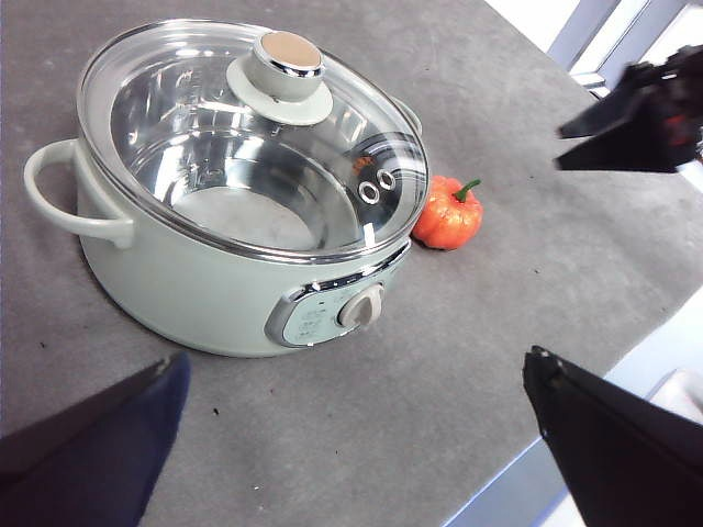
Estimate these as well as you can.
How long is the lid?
~24.4 cm
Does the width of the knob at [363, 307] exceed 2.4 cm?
yes
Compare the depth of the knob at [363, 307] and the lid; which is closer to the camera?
the knob
